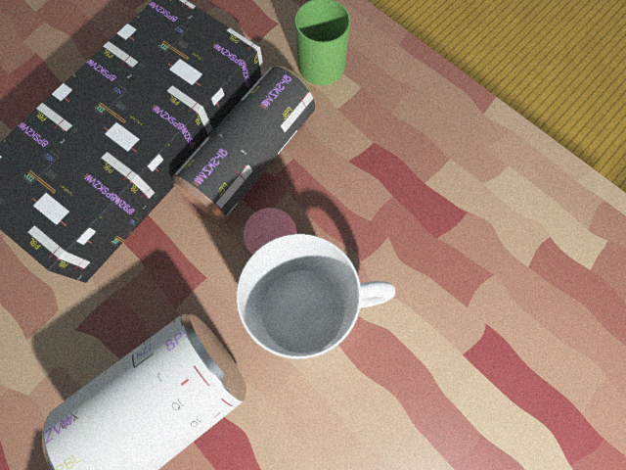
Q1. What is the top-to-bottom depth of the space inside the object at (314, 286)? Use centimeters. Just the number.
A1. 9.2

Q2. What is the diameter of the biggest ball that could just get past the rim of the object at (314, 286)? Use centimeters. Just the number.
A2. 7.1

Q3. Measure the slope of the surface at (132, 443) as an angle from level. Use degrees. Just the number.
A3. 27

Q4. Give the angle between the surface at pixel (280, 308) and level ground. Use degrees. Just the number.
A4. 0

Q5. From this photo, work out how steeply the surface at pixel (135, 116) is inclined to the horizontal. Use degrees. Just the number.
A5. 0

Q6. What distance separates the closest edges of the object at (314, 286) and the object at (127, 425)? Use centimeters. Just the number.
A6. 3.0

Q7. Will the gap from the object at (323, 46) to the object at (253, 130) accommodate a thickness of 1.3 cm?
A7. yes

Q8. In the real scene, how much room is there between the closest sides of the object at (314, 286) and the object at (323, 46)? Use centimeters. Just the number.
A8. 17.9

